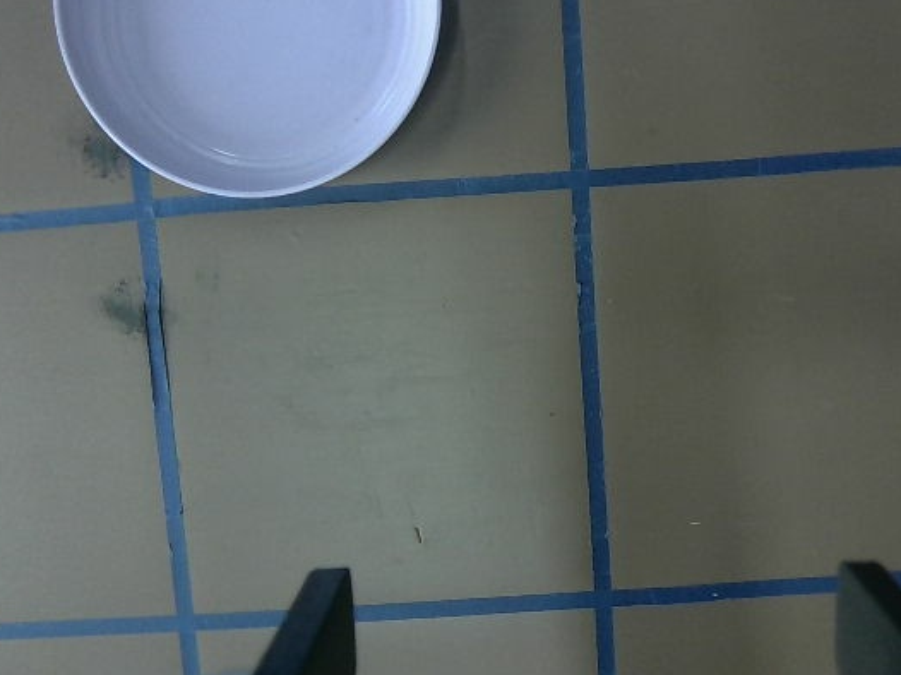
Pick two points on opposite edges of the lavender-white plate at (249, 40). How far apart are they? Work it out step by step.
Actual span ≈ 19.5 cm
Opposite edges: (59, 41), (437, 41)
Span in pixels = 437 - 59 = 378 px
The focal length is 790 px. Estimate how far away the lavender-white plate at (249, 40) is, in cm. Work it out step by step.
Depth = focal length · actual span / span in pixels = 790 · 19.5 / 378 = 40.8 cm
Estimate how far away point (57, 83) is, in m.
0.433
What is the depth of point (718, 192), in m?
0.435
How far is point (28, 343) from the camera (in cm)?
44.6
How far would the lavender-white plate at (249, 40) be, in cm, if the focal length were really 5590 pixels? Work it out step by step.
Depth = focal length · actual span / span in pixels = 5590 · 19.5 / 378 = 288.4 cm
